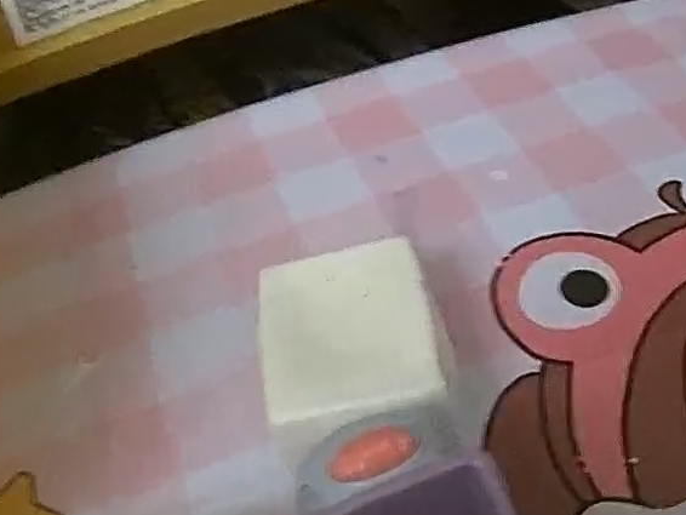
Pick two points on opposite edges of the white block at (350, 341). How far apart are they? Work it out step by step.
Physical span ≈ 4.2 cm
Edge pixels: (262, 375), (434, 310)
Span in pixels = √((434 − 262)² + (375 − 310)²) = 184 px
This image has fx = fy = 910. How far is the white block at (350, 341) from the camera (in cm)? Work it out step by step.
Depth = focal length × physical span / span in pixels = 910 × 4.2 / 184 = 20.8 cm
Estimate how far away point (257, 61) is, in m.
0.470
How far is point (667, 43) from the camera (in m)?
0.325
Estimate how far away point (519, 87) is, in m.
0.315
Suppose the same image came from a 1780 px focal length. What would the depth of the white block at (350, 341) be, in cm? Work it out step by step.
Depth = focal length × physical span / span in pixels = 1780 × 4.2 / 184 = 40.6 cm
